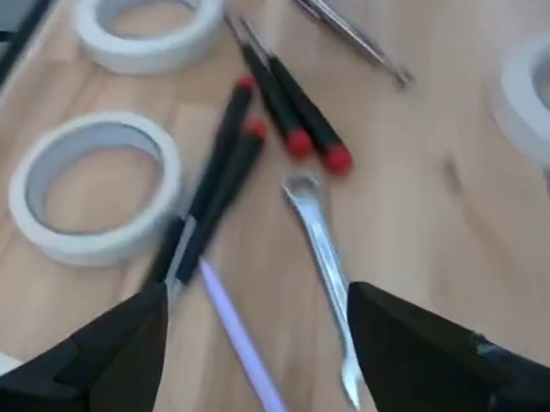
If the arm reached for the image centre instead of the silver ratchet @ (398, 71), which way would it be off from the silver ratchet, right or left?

left

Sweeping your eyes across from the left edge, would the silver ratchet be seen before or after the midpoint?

after

